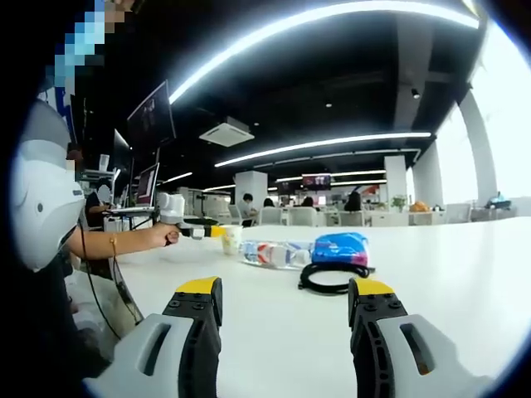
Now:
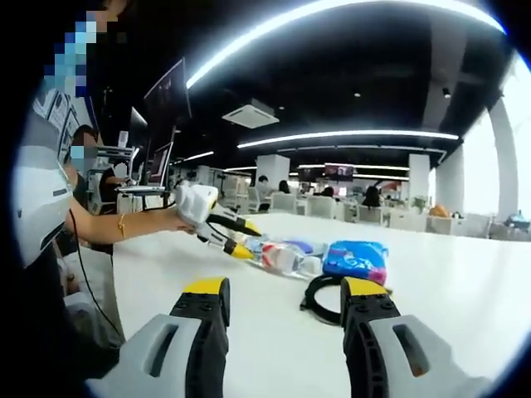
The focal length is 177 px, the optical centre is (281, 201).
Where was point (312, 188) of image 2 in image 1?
[291, 200]
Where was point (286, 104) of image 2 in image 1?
[261, 120]
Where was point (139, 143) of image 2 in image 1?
[123, 166]
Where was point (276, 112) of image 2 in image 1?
[251, 128]
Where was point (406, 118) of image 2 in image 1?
[378, 122]
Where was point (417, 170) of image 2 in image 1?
[394, 171]
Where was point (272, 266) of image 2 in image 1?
[267, 262]
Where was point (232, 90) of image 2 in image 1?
[208, 110]
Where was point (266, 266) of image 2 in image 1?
[262, 263]
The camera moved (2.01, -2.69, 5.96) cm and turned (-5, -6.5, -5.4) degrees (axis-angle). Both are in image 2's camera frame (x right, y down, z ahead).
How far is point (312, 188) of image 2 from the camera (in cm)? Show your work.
Same point in image 1: (291, 200)
Lens distortion: small
Corrected for the turn = (291, 200) rotated by (5, 6.5, 5.4) degrees = (312, 186)
Disparity in y = 186 - 188 = -2 px, too small to triangulate
Depth by eye ≈ 434.7 cm
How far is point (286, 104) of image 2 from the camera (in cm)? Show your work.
Same point in image 1: (261, 120)
Lens distortion: too large to triangulate
Depth by eye ≈ 336.8 cm
